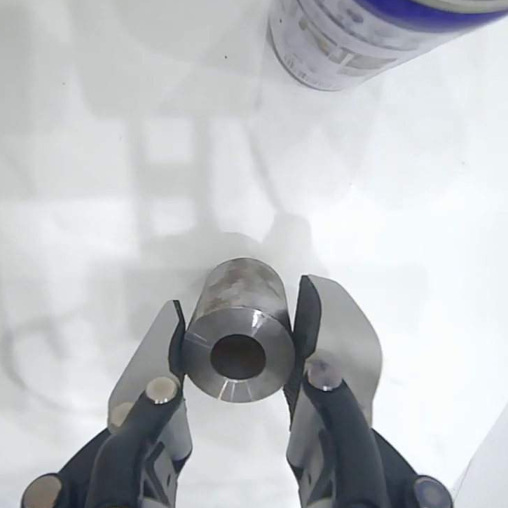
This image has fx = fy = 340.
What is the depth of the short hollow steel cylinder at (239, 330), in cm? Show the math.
Actual span ≈ 3.1 cm
Edge pixels: (187, 330), (289, 330)
Span in the image = 289 − 187 = 102 px
Depth = focal length × actual span ÷ span in the image = 340 × 3.1 ÷ 102 = 10.3 cm
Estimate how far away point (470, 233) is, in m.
0.141
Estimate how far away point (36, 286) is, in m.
0.159
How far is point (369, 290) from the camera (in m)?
0.154
